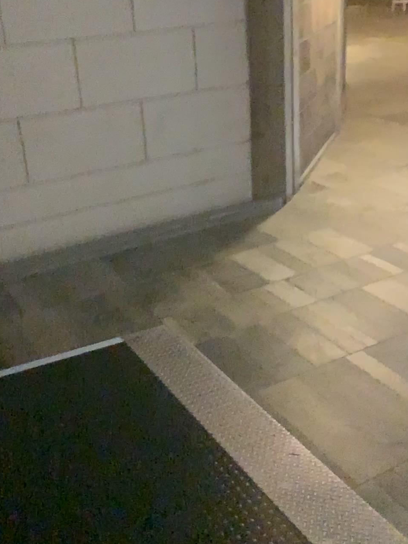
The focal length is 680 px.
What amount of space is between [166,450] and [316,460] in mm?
513

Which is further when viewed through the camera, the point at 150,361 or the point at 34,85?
the point at 34,85

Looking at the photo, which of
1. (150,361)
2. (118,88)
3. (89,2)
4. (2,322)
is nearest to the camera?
(150,361)

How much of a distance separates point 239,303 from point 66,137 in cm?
148

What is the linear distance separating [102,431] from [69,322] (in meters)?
0.92

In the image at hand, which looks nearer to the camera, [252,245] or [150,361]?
[150,361]

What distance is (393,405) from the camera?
8.54 ft

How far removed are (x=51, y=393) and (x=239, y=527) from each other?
1.01m

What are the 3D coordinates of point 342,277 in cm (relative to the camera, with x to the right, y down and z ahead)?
(73, 3, 361)

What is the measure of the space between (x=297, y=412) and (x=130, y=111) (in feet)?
7.50

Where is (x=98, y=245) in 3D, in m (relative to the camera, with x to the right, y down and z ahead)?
(-0.65, -0.16, 4.21)

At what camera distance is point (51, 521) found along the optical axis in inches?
83.4

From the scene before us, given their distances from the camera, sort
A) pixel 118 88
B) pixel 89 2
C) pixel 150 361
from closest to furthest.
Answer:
pixel 150 361, pixel 89 2, pixel 118 88

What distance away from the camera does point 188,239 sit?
4232 millimetres

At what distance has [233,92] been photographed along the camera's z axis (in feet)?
14.5

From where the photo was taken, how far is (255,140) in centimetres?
463

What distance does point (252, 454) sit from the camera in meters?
2.39

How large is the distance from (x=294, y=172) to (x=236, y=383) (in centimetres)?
245

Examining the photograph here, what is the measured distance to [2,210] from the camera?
394 cm

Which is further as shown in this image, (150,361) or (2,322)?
(2,322)

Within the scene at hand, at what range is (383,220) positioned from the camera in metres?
4.30

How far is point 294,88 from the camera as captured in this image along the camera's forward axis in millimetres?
4689

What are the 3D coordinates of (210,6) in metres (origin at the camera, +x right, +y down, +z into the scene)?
(0.04, -1.67, 4.13)
